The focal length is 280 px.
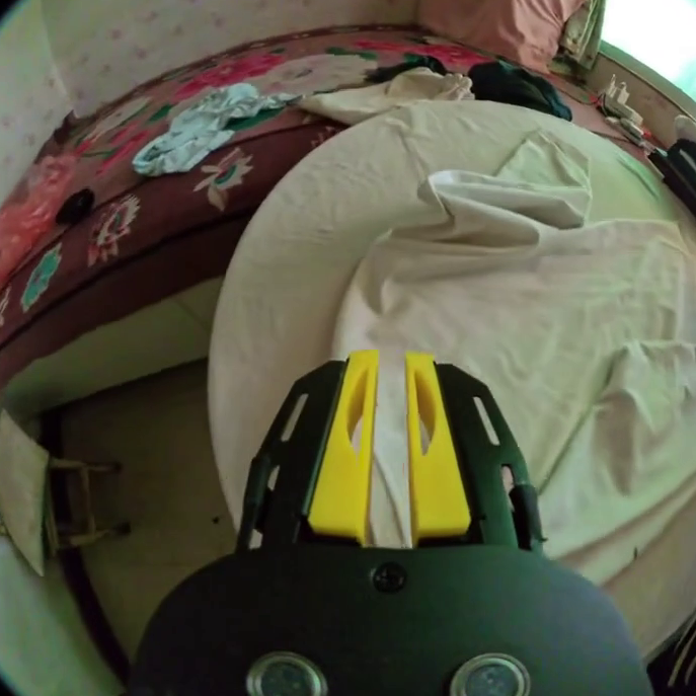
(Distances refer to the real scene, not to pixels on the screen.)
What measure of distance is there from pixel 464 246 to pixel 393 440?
17.8cm

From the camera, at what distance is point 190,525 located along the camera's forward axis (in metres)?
0.844

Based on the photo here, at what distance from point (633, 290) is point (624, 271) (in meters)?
0.029

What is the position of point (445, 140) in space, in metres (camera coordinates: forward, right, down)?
(0.348, 0.135, -0.318)

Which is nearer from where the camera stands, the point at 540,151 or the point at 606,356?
the point at 606,356

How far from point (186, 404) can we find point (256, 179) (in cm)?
86.2

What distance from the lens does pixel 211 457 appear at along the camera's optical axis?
36.01 inches

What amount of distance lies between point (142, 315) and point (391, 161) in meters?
0.583

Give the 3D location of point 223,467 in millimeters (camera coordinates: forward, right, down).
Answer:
(210, -104, 95)

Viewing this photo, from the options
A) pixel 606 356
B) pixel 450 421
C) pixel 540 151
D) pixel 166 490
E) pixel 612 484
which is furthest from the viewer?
pixel 166 490

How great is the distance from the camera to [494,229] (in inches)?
8.59

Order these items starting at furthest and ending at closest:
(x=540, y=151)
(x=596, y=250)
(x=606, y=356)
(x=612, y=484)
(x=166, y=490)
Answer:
(x=166, y=490), (x=540, y=151), (x=596, y=250), (x=606, y=356), (x=612, y=484)

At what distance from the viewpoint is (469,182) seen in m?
0.230

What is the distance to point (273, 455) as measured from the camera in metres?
0.079

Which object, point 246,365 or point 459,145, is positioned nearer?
point 246,365

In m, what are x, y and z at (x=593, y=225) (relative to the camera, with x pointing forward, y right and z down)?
(0.234, 0.281, -0.150)

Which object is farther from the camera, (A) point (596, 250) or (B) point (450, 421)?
(A) point (596, 250)

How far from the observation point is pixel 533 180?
0.306 meters

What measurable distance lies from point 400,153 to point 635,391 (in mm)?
407

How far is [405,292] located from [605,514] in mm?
273

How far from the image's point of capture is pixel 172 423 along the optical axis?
0.958 m

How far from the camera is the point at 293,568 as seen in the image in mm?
47

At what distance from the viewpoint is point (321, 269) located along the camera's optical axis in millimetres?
269
